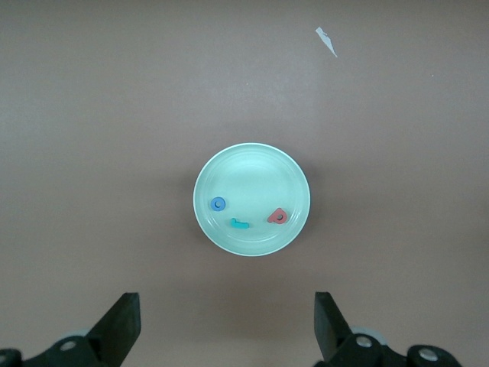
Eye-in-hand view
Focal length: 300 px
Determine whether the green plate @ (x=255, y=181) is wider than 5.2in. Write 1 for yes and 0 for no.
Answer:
1
